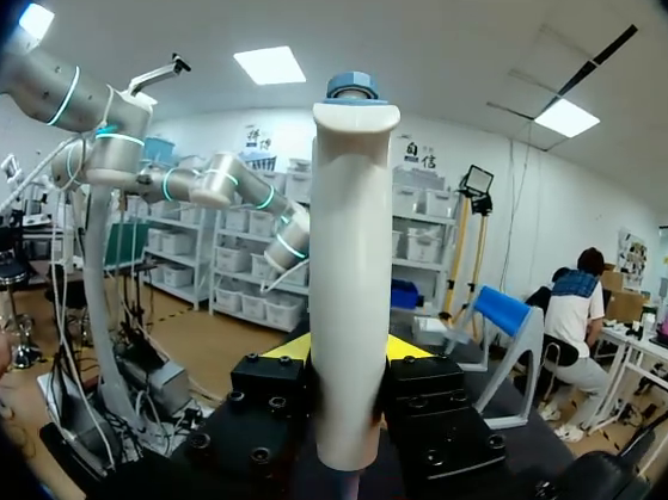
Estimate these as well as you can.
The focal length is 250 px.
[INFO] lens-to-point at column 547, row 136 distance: 193cm
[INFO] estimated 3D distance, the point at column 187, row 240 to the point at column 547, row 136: 469cm
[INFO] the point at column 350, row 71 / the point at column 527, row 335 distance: 248cm
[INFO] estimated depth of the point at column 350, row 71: 196cm
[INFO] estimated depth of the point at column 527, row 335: 33cm
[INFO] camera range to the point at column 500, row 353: 224cm
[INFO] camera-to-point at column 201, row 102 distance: 275cm
